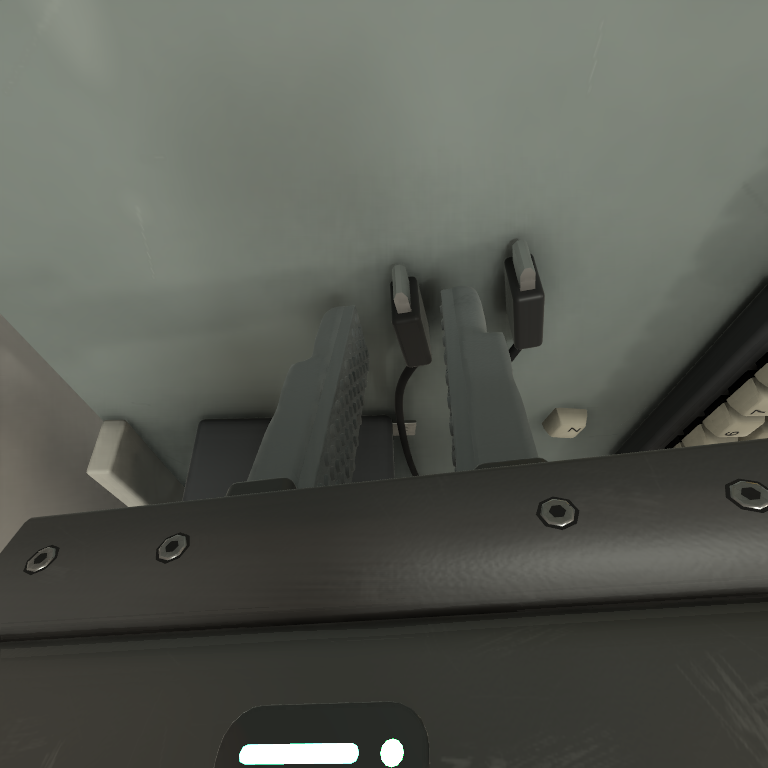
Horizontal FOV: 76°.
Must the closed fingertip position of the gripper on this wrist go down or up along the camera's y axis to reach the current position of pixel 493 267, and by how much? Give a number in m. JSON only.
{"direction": "up", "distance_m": 0.023}

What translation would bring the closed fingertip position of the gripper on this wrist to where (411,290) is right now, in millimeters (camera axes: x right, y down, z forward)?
(3, -14, 17)

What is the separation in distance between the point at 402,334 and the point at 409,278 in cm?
2.1

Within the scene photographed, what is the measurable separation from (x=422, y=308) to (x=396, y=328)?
0.055ft

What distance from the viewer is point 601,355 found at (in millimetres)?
217

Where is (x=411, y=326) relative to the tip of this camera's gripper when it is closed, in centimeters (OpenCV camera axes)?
(0.3, -0.1, 1.3)

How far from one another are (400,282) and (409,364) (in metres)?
0.035

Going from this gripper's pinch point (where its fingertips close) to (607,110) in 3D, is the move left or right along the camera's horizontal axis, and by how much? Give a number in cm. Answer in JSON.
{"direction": "right", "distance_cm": 5.2}

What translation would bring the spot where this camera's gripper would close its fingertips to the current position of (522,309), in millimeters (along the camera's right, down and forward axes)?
(39, -6, 7)

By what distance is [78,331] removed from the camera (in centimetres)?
19.3

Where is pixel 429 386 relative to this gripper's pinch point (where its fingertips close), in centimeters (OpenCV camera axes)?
(1.6, 1.9, 8.2)

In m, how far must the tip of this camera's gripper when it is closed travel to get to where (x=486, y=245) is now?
0.041

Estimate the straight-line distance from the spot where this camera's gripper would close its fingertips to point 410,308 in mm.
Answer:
13

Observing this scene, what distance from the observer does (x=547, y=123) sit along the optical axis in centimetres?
12.9

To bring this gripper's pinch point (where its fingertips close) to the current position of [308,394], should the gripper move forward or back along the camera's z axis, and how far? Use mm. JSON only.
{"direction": "back", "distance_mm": 40}

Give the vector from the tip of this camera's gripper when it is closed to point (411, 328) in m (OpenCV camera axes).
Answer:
(0.003, -0.001, 0.014)

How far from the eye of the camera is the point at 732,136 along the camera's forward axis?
0.440ft

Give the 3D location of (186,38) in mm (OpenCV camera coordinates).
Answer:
(-45, -78, 111)

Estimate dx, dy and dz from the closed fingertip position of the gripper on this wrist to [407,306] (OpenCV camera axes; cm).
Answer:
(0.2, -0.7, 1.0)

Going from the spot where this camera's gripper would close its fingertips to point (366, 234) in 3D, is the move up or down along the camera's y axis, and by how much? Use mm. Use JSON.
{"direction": "up", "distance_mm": 30}
